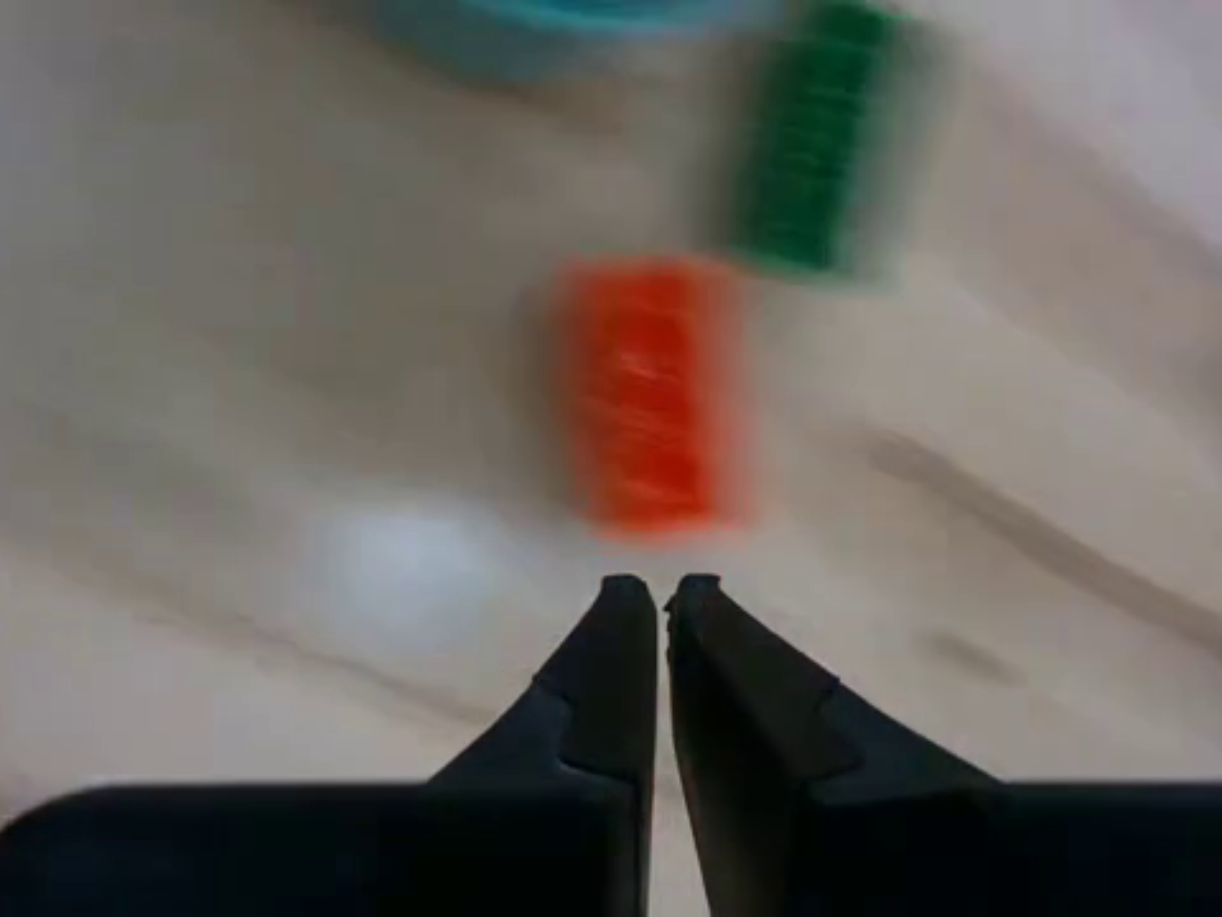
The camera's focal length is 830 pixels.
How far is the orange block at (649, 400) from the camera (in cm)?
19.4
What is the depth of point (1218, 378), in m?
0.26
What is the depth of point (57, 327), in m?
0.18
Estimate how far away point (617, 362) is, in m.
0.19
